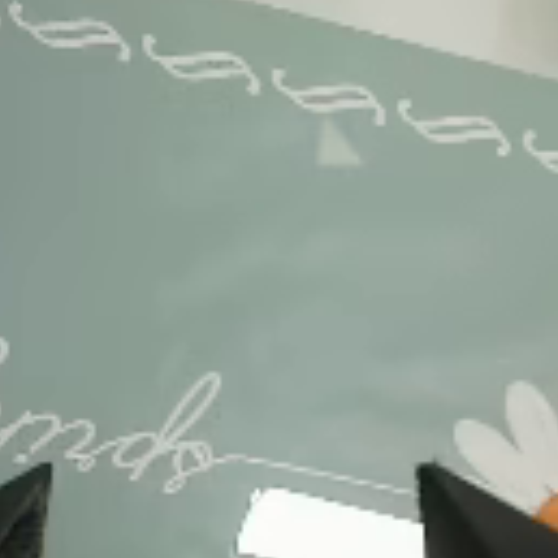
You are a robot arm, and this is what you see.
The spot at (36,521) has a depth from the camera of 18.0cm.
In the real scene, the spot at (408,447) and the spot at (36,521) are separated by 15.9cm, point to point.
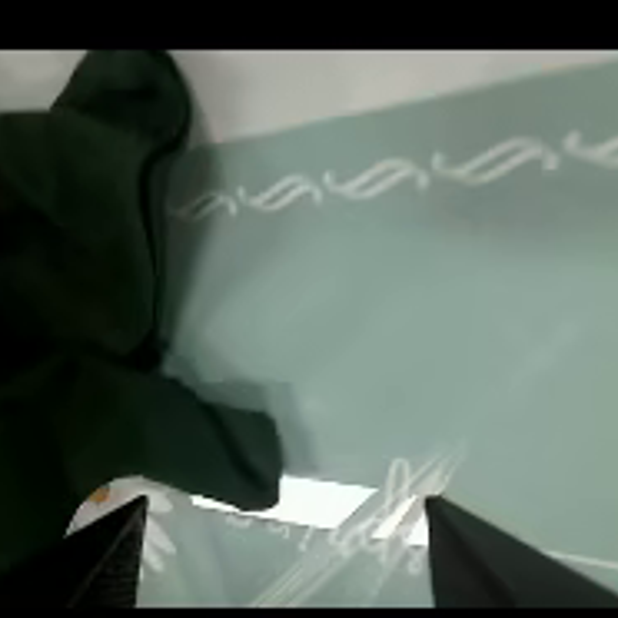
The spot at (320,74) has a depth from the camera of 21.3cm.
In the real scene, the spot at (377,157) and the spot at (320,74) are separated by 2.8cm, point to point.
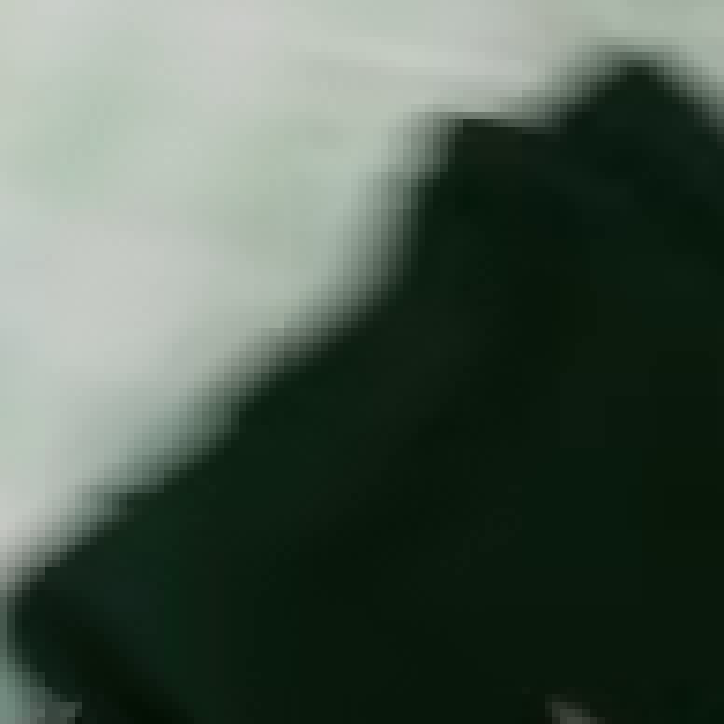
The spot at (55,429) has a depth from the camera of 43.5cm.
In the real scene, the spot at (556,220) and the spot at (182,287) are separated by 10.2cm, point to point.
